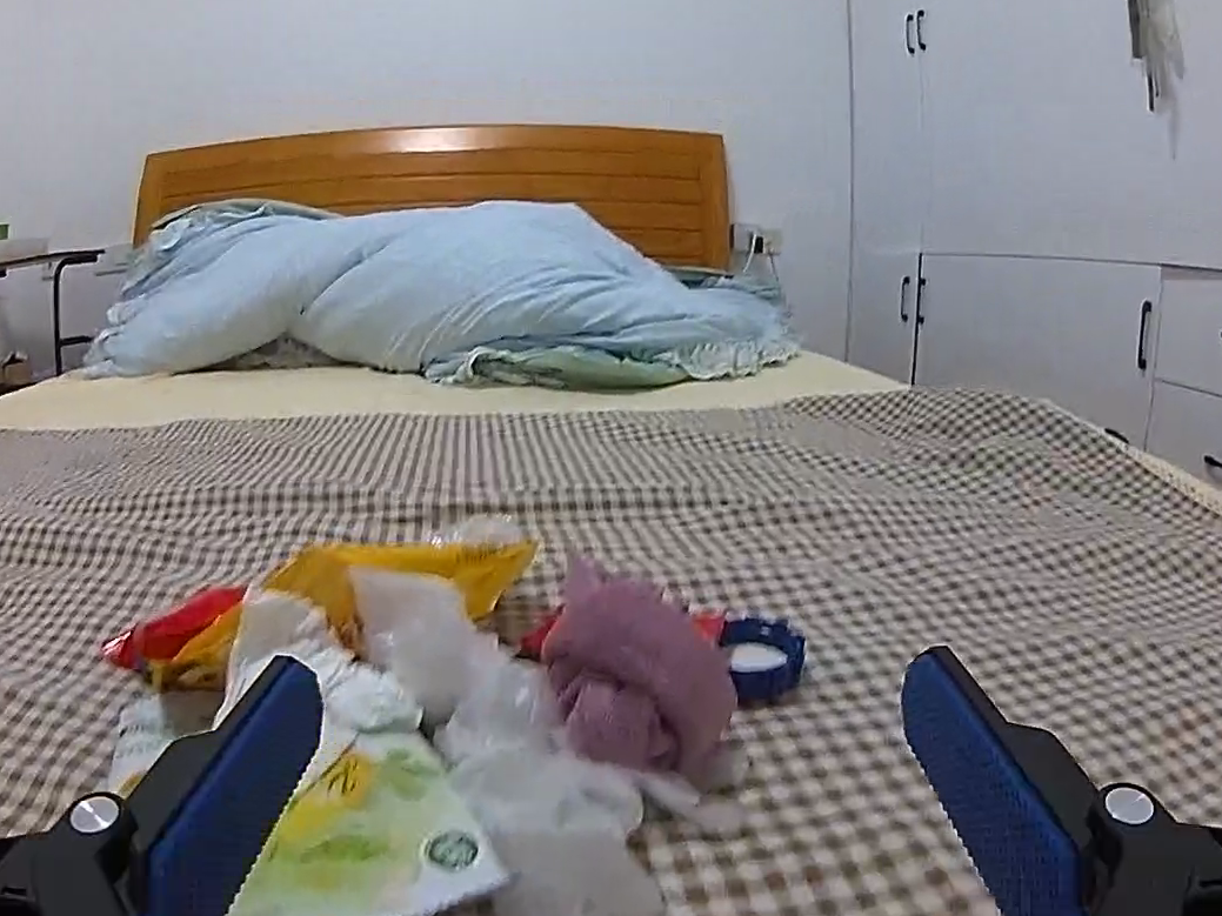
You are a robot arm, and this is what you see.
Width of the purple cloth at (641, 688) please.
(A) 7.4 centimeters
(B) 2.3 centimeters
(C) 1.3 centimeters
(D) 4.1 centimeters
A
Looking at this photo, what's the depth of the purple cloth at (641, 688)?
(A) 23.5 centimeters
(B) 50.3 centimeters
A
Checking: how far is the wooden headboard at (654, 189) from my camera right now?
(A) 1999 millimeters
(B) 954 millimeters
A
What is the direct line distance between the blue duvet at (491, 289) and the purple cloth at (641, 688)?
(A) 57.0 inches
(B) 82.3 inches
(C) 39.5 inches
C
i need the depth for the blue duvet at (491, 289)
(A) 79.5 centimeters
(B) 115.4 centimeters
B
